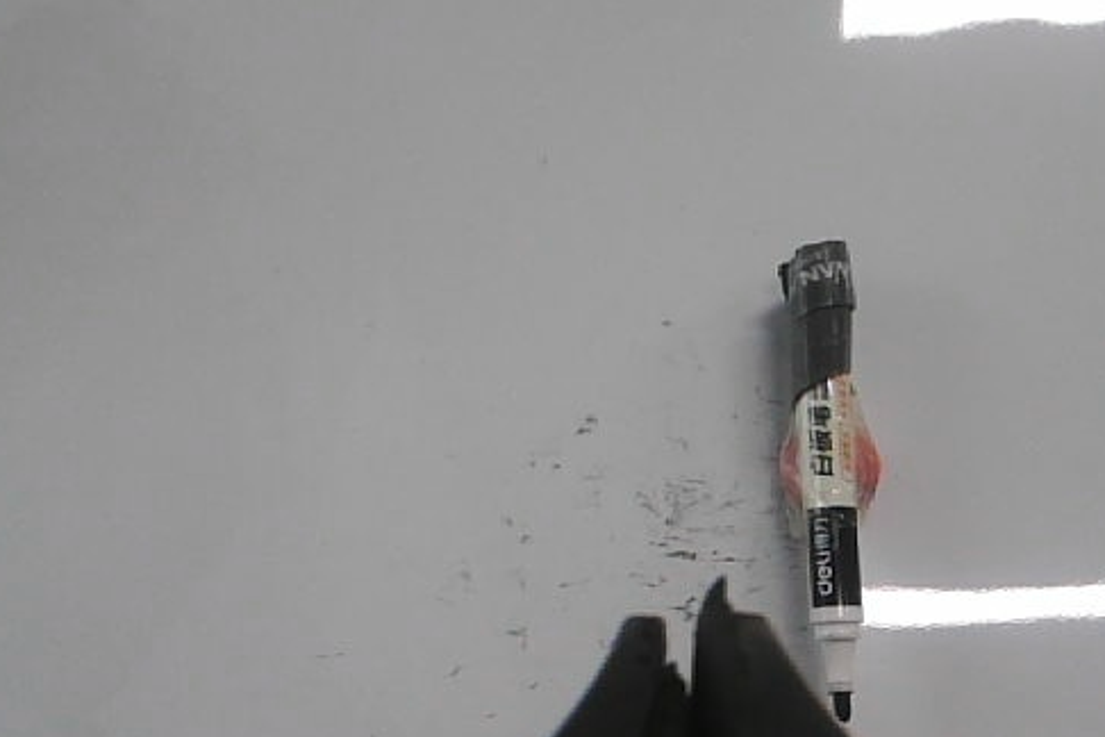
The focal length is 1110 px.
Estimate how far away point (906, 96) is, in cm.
36.5
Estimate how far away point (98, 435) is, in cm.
34.8
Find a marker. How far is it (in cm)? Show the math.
Location: (826, 458)
Endpoints: (785, 481), (876, 480)
Size in pixels = sqrt((876 - 785)^2 + (481 - 480)^2) = 91 px
True size ≈ 2.7 cm
Distance = focal length * true size / size in pixels = 1110 * 2.7 / 91 = 32.9 cm
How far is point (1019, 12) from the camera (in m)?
0.370
